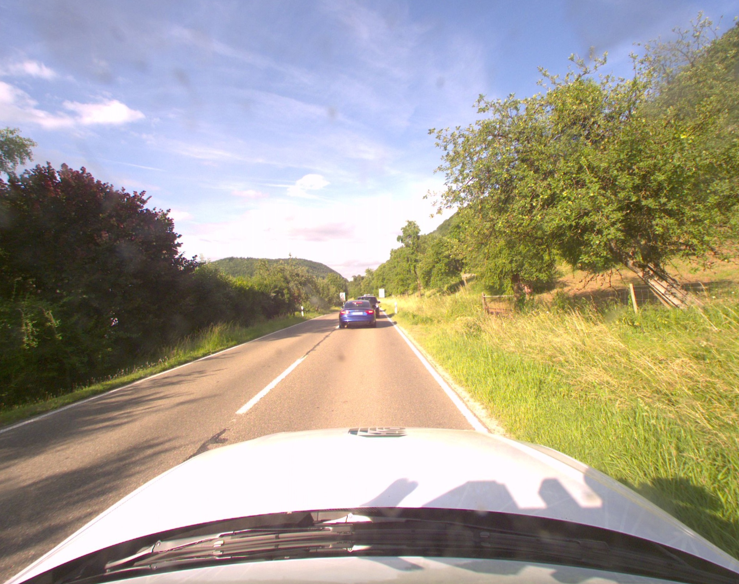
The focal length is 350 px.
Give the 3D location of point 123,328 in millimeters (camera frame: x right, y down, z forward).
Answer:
(-10022, 1465, 14370)

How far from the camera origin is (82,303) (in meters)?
11.8

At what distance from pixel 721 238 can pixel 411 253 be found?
36.2 meters

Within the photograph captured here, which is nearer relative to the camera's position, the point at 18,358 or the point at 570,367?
the point at 570,367

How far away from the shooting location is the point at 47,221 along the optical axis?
11.3 metres

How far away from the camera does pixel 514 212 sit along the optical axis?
289 inches

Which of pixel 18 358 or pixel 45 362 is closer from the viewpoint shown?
pixel 18 358

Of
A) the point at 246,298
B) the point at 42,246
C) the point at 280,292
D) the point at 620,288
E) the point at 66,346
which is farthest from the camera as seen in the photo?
the point at 280,292

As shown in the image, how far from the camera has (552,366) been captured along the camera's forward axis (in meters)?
6.02

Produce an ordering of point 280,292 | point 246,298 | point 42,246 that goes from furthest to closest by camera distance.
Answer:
1. point 280,292
2. point 246,298
3. point 42,246

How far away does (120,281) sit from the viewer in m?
12.1

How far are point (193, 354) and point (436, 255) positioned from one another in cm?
2860

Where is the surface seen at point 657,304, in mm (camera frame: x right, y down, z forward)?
(5892, 251, 7128)

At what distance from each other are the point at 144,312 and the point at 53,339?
2.96 metres

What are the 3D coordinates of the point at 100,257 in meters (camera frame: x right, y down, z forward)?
(-9.15, -1.16, 12.04)

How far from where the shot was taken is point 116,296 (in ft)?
43.1

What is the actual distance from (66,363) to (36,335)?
3020 millimetres

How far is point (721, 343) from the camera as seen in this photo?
4.65m

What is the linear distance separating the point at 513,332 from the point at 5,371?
12991mm

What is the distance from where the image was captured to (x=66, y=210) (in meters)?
11.3

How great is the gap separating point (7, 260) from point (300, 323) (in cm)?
1406

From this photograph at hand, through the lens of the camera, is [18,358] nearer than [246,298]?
Yes

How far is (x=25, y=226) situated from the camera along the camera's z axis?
10899 mm
